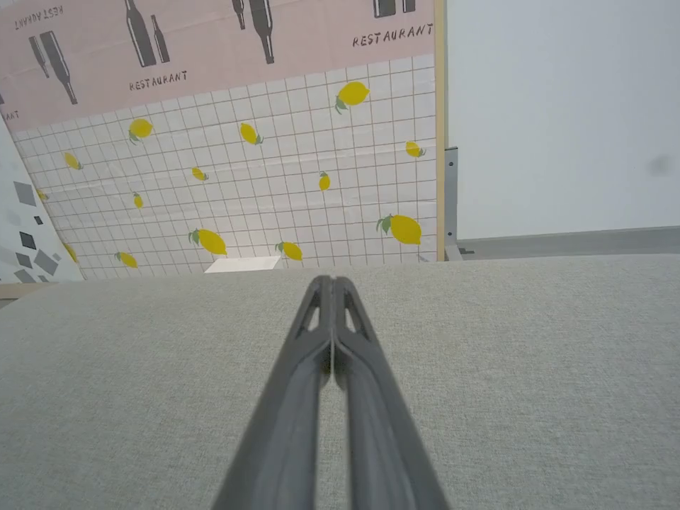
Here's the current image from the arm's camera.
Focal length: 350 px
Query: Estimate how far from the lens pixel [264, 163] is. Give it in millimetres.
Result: 912
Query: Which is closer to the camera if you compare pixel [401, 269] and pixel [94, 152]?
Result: pixel [401, 269]
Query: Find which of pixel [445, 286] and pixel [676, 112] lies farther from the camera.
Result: pixel [676, 112]
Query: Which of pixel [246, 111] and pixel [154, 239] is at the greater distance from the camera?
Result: pixel [154, 239]
